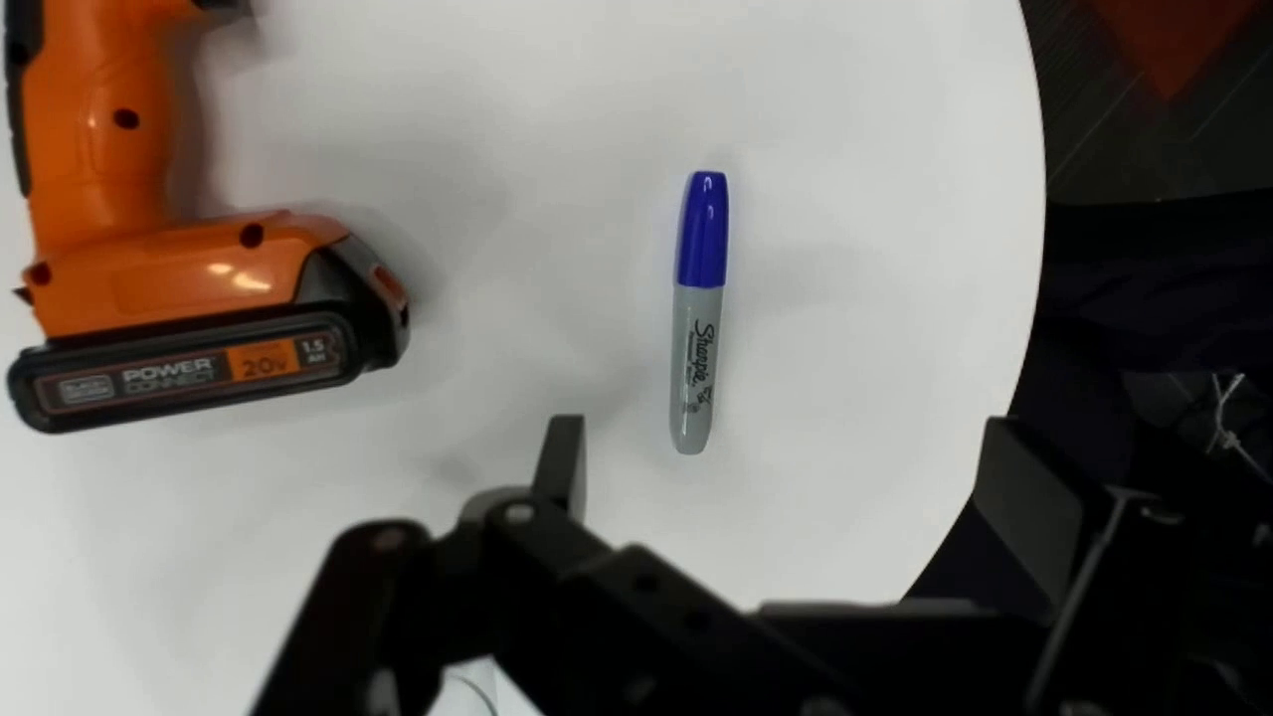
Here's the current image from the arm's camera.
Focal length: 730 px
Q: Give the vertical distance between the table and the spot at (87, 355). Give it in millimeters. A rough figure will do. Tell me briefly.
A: The spot at (87, 355) is 73 mm above the table.
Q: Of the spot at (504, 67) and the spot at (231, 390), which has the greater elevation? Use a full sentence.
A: Of the spot at (504, 67) and the spot at (231, 390), the spot at (231, 390) is higher.
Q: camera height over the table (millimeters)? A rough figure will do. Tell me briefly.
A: The camera is 317 mm above the table.
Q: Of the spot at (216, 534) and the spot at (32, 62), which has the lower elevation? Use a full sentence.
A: Of the spot at (216, 534) and the spot at (32, 62), the spot at (216, 534) is lower.
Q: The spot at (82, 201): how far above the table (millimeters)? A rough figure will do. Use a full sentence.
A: Relative to the table, the height of the spot at (82, 201) is 47 mm.
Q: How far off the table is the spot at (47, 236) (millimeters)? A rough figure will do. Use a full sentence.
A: Measured up from the table, the spot at (47, 236) is at 45 mm.
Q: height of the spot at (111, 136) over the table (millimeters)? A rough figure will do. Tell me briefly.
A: The spot at (111, 136) is 45 mm above the table.
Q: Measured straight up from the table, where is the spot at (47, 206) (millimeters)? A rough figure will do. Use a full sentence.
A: Relative to the table, the height of the spot at (47, 206) is 45 mm.
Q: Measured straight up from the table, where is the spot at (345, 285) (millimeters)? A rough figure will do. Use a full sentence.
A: Relative to the table, the height of the spot at (345, 285) is 64 mm.
